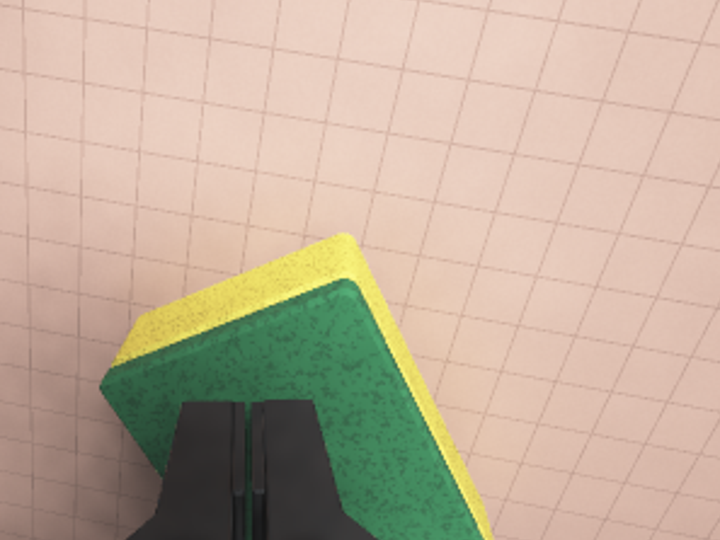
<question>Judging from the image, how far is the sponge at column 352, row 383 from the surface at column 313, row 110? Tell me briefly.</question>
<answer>Roughly 5.5 centimetres.</answer>
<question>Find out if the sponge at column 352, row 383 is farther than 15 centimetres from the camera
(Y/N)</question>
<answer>N</answer>
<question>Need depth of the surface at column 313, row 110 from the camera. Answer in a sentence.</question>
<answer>I'd say 12.2 centimetres.</answer>
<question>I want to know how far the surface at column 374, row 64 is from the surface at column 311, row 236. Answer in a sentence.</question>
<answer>I get 3.9 centimetres.</answer>
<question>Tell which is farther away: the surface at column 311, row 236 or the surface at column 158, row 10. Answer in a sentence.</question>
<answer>I think the surface at column 311, row 236.</answer>
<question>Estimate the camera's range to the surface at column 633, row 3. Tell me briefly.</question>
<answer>Roughly 11.7 centimetres.</answer>
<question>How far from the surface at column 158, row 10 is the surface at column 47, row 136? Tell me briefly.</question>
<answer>Estimated: 3.7 centimetres.</answer>
